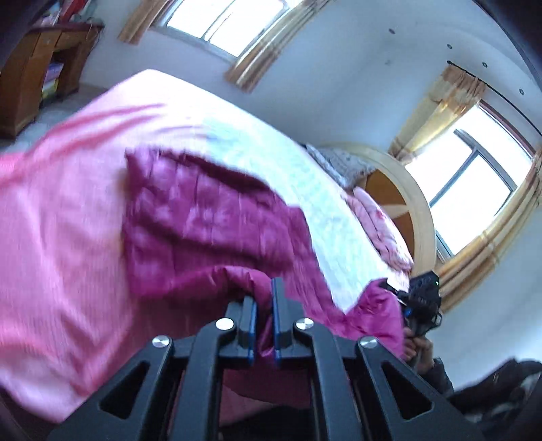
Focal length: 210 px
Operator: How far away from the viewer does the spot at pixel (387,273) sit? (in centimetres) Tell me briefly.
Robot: About 90.7 cm from the camera.
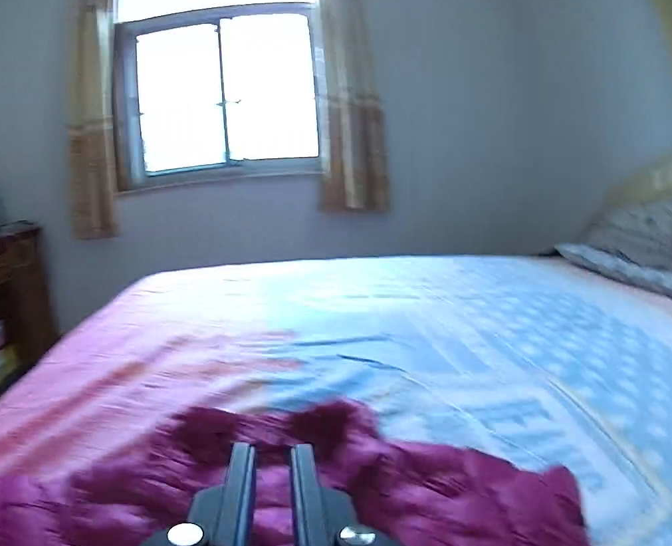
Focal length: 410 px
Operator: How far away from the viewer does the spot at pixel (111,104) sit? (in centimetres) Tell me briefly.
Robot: About 160.7 cm from the camera.
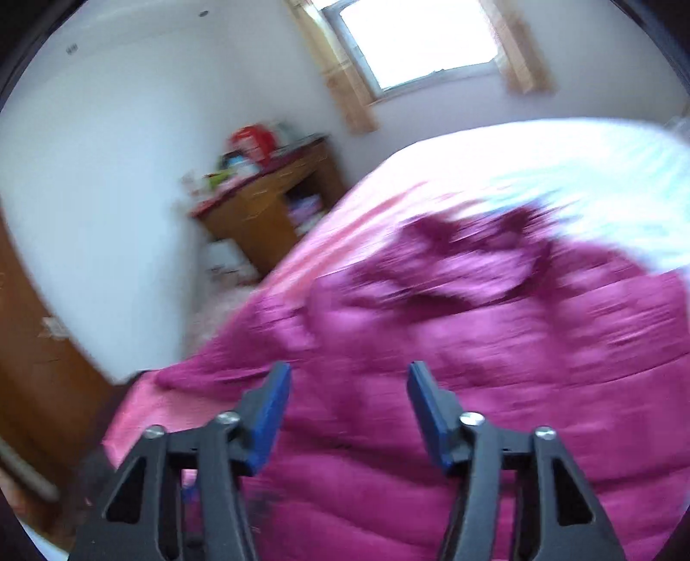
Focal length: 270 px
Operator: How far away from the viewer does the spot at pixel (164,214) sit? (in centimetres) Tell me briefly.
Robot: About 132.6 cm from the camera.
